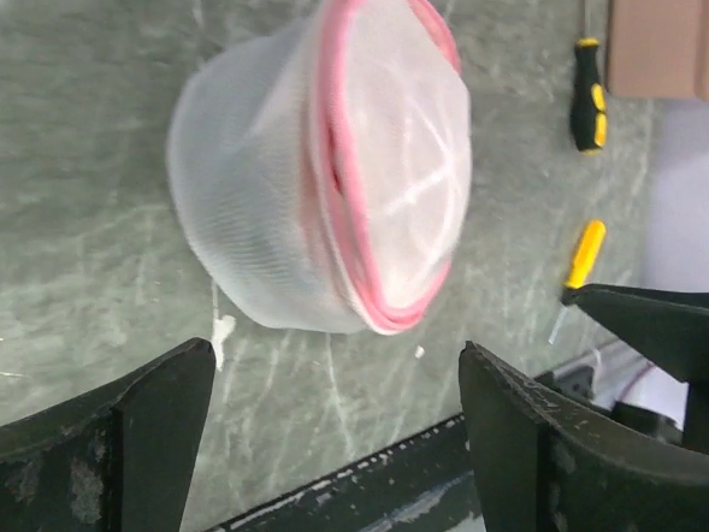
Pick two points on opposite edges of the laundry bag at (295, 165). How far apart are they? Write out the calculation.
Actual size ≈ 14.8 cm
Opposite edges: (167, 165), (471, 165)
Apparent size = 471 - 167 = 304 px
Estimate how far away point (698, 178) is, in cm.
66.4
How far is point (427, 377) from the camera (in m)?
0.433
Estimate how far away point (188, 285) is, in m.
0.285
